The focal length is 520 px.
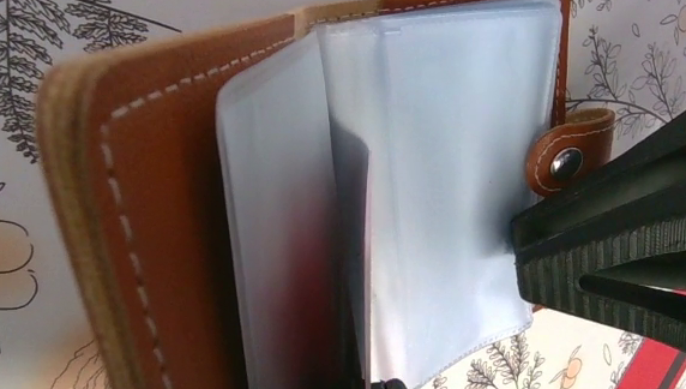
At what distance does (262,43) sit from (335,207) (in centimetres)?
3.7

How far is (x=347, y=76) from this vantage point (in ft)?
0.349

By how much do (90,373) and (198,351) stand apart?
2.33 inches

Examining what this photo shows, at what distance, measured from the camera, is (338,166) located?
4.31 inches

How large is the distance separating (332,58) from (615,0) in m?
0.105

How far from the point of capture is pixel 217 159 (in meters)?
0.068

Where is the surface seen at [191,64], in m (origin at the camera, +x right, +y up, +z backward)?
(-0.018, 0.016, -0.064)

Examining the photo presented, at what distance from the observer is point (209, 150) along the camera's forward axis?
66 mm

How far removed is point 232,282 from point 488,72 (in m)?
0.085

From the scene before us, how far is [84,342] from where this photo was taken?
10.4 centimetres

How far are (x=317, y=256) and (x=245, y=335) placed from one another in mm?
30

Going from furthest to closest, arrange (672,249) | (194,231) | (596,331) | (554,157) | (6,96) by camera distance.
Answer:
(596,331), (554,157), (672,249), (6,96), (194,231)

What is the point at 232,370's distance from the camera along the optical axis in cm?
6.9

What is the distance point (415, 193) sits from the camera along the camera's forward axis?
4.88 inches

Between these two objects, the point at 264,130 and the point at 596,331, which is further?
the point at 596,331

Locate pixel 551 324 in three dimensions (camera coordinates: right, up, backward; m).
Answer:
(0.075, -0.047, -0.182)

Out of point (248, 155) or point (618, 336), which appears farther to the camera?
point (618, 336)

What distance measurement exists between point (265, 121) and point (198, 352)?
35 mm

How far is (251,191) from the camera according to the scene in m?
0.073

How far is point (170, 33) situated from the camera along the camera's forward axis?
99mm

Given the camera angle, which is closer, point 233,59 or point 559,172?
point 233,59

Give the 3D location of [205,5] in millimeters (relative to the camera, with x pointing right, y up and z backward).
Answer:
(-26, 36, -100)

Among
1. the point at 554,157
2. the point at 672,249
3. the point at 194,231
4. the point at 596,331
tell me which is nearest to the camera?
the point at 194,231
